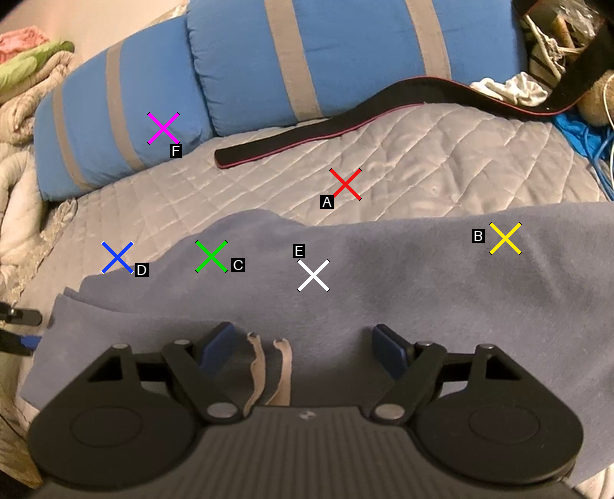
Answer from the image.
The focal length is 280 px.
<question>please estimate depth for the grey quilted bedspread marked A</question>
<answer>288 millimeters</answer>
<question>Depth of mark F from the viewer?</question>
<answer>454 millimeters</answer>
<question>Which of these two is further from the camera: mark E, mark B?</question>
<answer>mark E</answer>
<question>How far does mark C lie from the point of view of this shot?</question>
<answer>220 millimeters</answer>
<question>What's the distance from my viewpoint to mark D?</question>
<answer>314 millimeters</answer>
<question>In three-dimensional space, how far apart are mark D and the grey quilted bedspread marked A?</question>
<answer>299 millimeters</answer>
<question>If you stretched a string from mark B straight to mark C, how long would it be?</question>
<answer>207 millimeters</answer>
